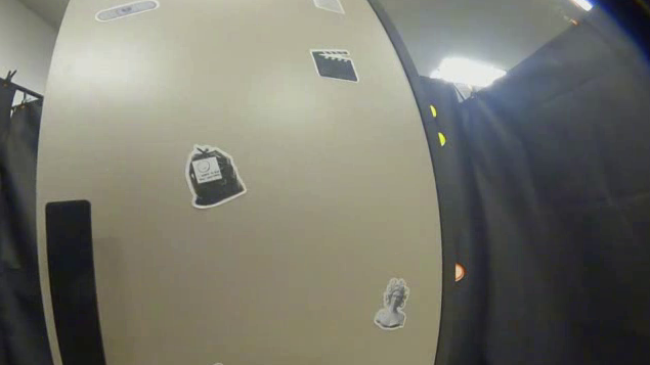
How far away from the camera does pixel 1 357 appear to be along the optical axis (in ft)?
1.600

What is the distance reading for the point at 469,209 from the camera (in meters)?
0.952

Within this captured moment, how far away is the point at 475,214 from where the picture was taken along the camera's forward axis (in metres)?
0.942

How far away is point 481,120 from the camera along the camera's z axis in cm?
102.4

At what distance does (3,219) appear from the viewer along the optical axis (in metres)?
0.701

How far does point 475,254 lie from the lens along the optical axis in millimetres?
912

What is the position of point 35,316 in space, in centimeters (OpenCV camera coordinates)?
(-78.0, 39.1, 59.0)

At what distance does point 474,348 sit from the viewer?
0.828 m

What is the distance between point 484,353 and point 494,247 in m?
0.349

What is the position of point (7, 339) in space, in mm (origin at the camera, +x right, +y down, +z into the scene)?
(-875, 472, 520)

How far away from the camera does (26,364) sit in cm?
50.7
